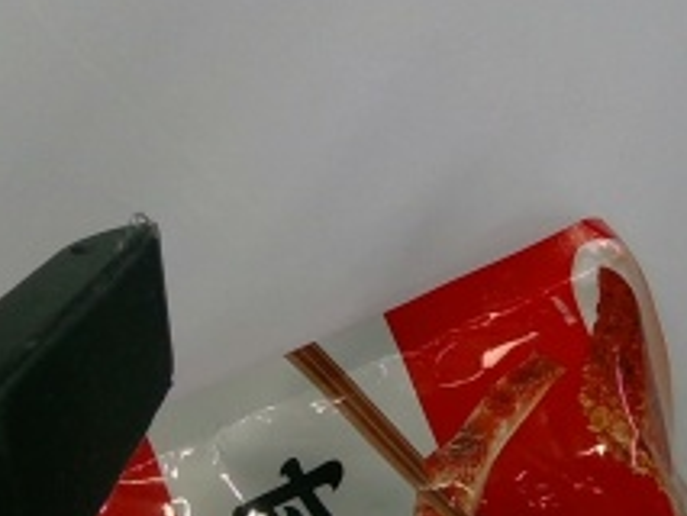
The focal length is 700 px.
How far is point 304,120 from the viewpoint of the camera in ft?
0.618

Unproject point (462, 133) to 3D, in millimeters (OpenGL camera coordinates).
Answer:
(32, 33, -183)

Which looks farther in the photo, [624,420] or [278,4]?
[278,4]

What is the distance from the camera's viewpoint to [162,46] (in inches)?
7.80

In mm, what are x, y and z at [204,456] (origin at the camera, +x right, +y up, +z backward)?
(-29, -43, -157)

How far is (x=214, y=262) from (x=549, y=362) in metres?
0.086

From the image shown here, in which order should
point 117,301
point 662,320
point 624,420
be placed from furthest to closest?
1. point 662,320
2. point 624,420
3. point 117,301

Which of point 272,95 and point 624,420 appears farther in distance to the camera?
point 272,95

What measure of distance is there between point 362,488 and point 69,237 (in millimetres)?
98

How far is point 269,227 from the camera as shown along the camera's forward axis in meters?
0.181

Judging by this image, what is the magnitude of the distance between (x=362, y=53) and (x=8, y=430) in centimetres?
15.1

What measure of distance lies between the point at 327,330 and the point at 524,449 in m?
0.056

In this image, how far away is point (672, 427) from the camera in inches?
6.11

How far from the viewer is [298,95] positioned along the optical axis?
0.626 feet

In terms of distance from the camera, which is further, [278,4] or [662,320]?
[278,4]

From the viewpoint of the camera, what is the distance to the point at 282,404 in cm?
15.6

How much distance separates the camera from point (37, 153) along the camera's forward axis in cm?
19.2

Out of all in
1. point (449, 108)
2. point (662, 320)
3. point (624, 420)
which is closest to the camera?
point (624, 420)

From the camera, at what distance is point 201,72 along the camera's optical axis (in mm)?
195

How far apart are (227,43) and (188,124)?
27mm

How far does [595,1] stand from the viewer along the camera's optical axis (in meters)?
0.191

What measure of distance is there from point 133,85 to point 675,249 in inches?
5.93

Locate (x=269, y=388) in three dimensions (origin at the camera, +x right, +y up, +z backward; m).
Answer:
(-0.016, -0.028, -0.158)
